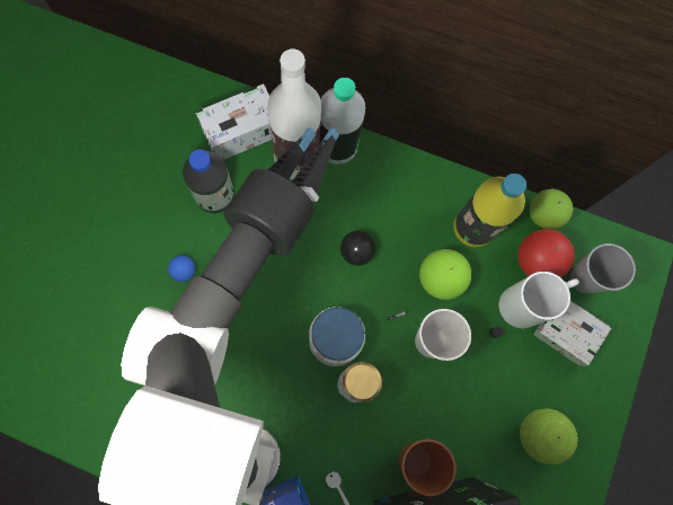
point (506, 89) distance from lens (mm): 1224
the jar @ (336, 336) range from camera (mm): 856
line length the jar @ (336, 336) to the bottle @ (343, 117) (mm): 318
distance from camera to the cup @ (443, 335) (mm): 957
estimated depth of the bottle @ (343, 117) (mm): 880
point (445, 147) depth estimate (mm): 1535
